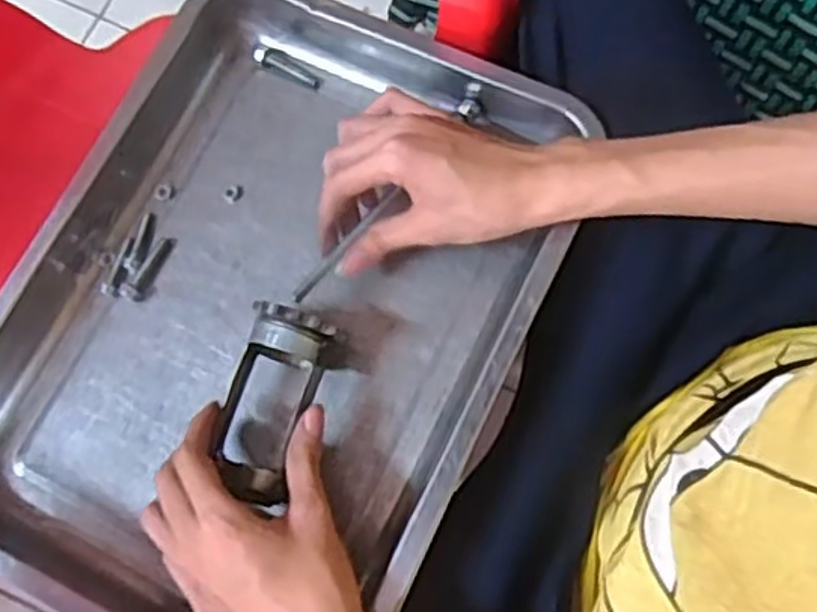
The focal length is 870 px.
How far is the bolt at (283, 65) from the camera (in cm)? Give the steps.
Edge pixels: (253, 52), (321, 83)
Actual size ≈ 5.1 cm
Apparent size = √((321 − 253)² + (83 − 52)²) = 75 px
Depth = focal length × actual size / apparent size = 870 × 5.1 / 75 = 59.2 cm
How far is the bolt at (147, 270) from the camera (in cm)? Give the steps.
Edge pixels: (173, 239), (131, 300)
Actual size ≈ 4.8 cm
Apparent size = √((173 − 131)² + (300 − 239)²) = 74 px
Depth = focal length × actual size / apparent size = 870 × 4.8 / 74 = 56.4 cm
